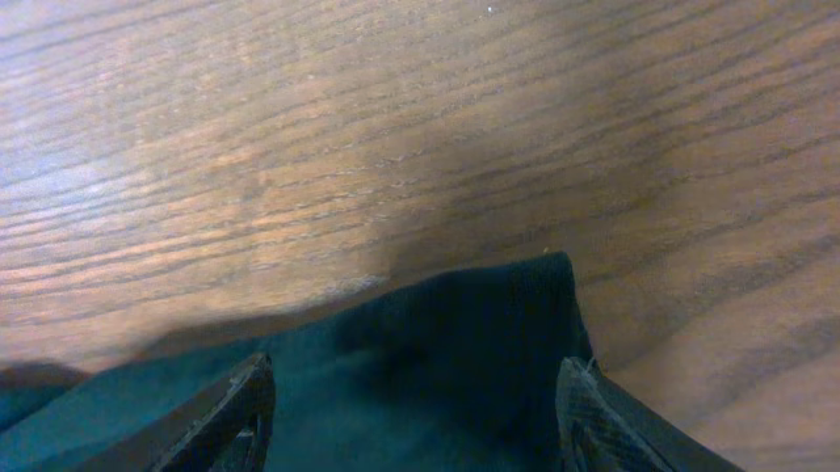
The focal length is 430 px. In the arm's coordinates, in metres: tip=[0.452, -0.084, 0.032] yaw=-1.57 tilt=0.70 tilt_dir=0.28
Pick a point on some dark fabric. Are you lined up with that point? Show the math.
Dark fabric: at (415, 378)
Where the gripper would land if it went straight down: (445, 375)
Error right in the image ≈ -0.009 m
Error up in the image ≈ -0.001 m
Image right, in the arm's axes = (cos(yaw), sin(yaw)) = (cos(-1.57), sin(-1.57)) = (0.001, -1.000)
Image up, in the arm's axes = (-sin(yaw), cos(yaw)) = (1.000, 0.001)
Move = error right × image right + error up × image up = -0.009 × (0.001, -1.000) + (-0.001) × (1.000, 0.001) = (-0.001, 0.009) m
Goal = tip + move = (0.452, -0.084) + (-0.001, 0.009) = (0.451, -0.075) m
Distance to move = √((-0.001)² + 0.009²) = 0.009 m
Lined up (within 0.02 m)? 0.009 < 0.02, so yes
